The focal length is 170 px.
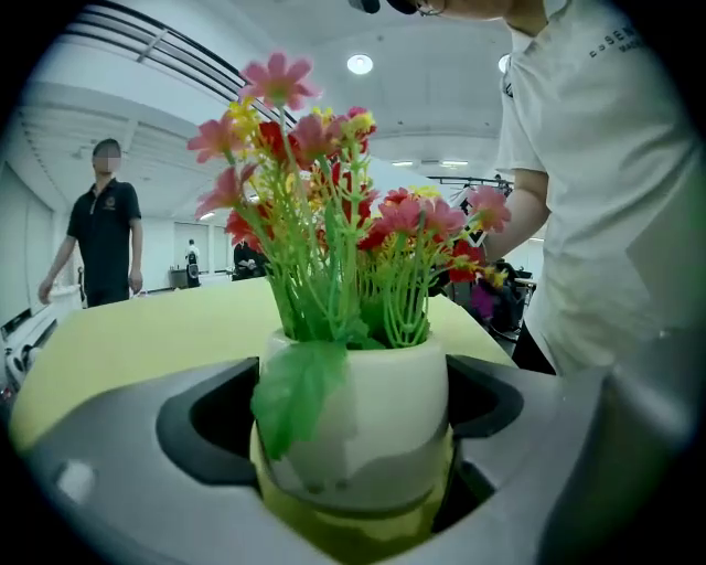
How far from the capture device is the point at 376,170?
3830 mm

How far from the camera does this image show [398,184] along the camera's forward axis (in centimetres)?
369.2

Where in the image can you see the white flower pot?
(371, 415)
